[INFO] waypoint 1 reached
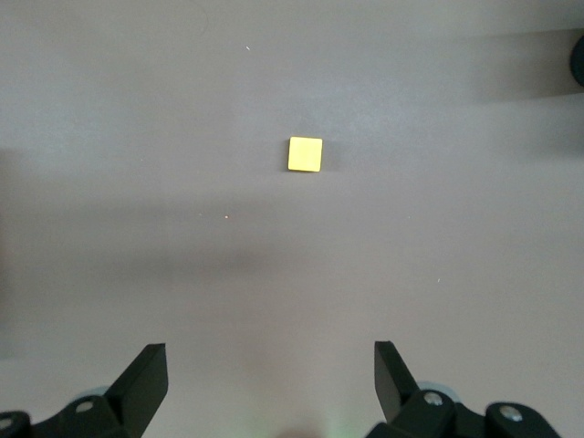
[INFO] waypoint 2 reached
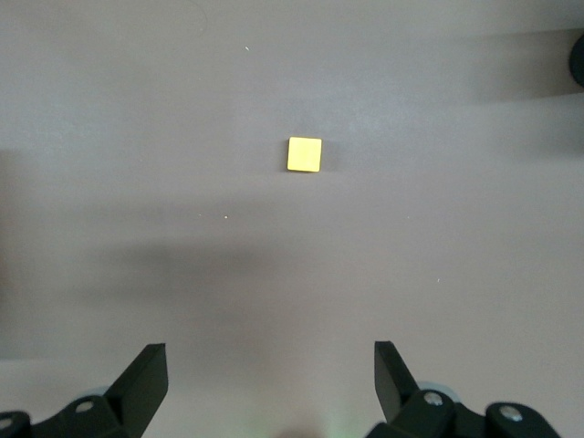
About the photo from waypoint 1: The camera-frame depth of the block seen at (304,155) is 21.6 inches.
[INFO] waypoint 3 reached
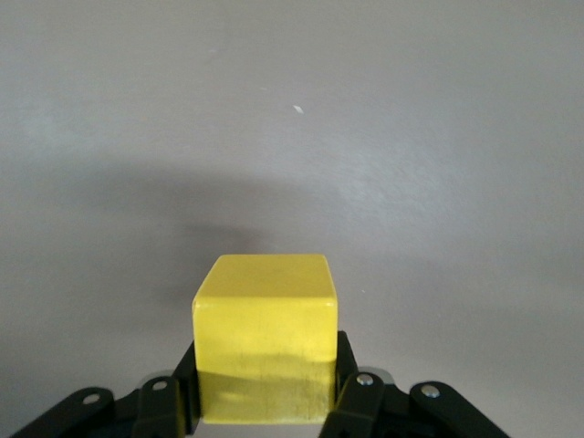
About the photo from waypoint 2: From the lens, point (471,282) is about 24.7 inches away.
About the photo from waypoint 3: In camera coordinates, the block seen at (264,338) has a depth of 4.8 inches.
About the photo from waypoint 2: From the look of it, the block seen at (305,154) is 21.6 inches from the camera.
